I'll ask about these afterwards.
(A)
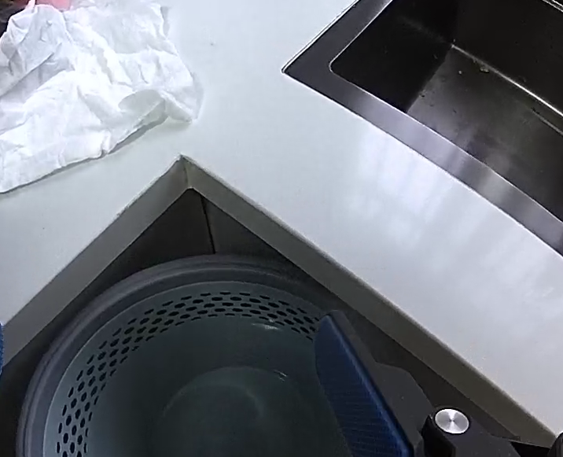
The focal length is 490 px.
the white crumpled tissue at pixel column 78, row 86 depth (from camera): 31cm
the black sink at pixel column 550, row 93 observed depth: 57cm
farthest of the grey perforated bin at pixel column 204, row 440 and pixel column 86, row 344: the grey perforated bin at pixel column 204, row 440
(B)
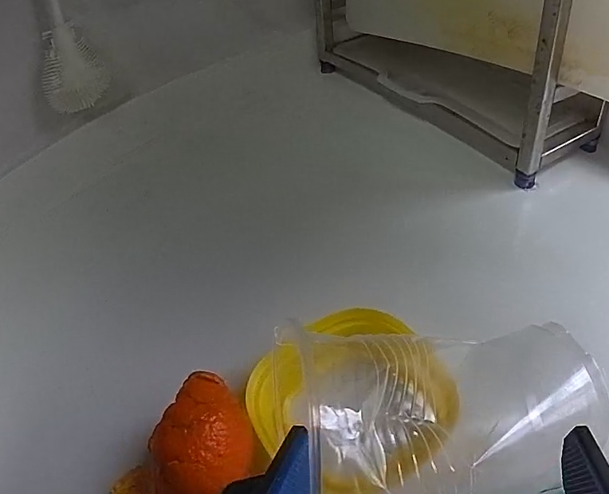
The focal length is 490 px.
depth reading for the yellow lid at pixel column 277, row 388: 18cm
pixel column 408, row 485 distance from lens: 15cm
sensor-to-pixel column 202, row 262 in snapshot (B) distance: 26cm
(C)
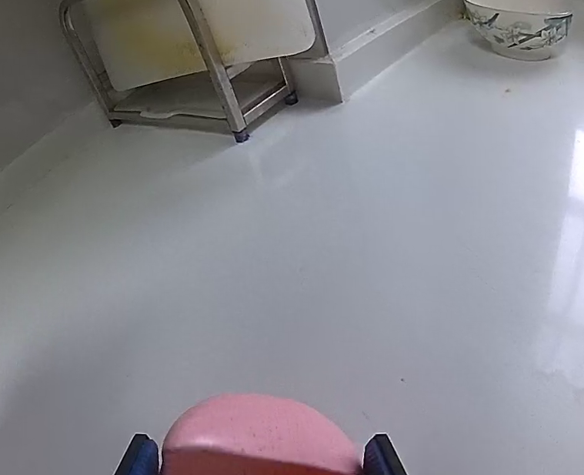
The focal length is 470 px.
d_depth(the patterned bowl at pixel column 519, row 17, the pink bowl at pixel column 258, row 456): 28cm
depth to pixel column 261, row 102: 40cm
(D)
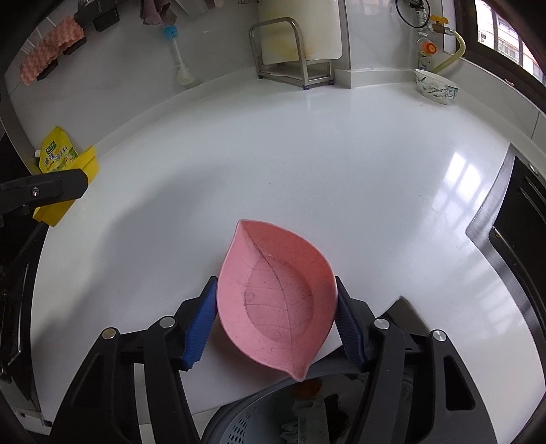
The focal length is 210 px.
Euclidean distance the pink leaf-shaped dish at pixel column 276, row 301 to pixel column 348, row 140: 20cm
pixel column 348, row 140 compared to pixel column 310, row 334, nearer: pixel column 310, row 334
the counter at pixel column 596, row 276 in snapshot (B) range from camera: 21cm
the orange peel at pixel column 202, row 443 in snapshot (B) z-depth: 15cm
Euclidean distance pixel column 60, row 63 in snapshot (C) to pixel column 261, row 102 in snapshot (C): 24cm
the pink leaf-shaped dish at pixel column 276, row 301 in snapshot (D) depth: 12cm
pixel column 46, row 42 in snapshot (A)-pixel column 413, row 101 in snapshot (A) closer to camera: pixel column 46, row 42 in snapshot (A)
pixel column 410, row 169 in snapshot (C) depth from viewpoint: 31cm
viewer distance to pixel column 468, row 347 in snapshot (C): 20cm
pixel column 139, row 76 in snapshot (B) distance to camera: 33cm
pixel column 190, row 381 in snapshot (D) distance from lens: 10cm
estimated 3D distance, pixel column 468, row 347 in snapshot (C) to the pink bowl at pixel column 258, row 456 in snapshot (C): 14cm
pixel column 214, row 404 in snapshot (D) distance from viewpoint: 9cm
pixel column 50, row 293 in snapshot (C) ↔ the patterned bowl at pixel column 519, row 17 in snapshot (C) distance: 47cm
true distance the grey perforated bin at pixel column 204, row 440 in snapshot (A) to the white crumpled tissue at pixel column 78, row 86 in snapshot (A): 39cm
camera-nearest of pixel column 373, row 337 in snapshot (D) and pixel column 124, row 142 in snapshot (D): pixel column 373, row 337 in snapshot (D)
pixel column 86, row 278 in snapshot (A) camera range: 28cm
